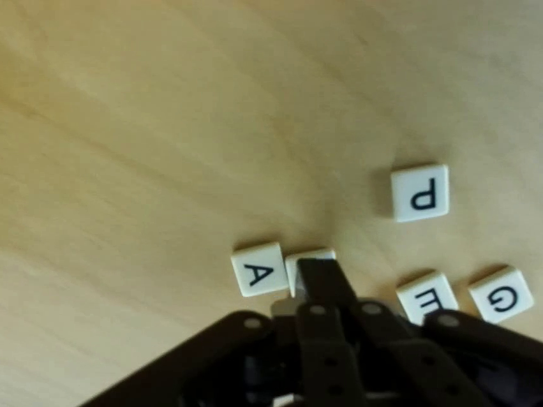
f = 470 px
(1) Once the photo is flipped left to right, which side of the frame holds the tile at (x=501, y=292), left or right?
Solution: left
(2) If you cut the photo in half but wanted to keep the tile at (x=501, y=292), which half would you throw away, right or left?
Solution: left
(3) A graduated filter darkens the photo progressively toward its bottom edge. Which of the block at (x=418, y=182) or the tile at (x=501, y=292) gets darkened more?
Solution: the tile
